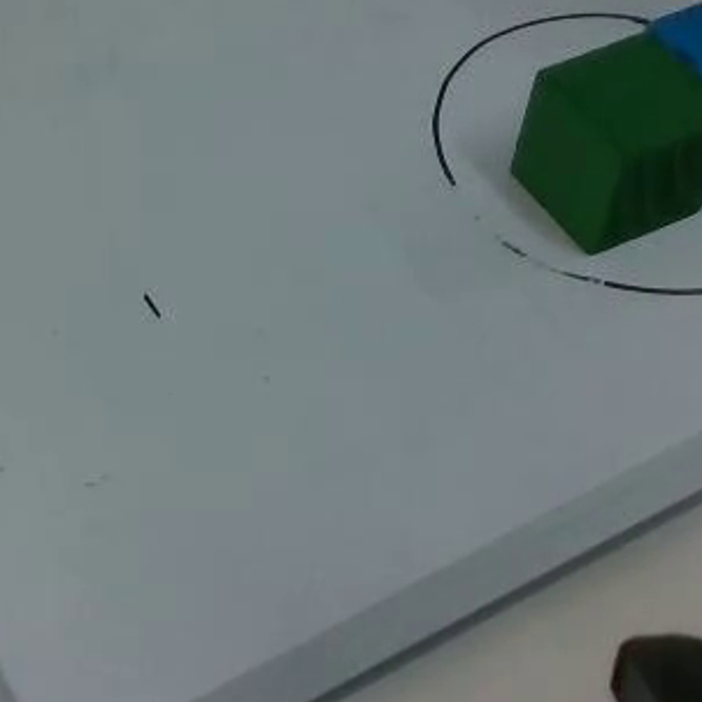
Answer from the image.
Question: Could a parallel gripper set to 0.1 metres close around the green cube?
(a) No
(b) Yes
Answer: (b) Yes

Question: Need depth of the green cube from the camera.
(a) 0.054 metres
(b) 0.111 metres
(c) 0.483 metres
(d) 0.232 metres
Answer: (c) 0.483 metres

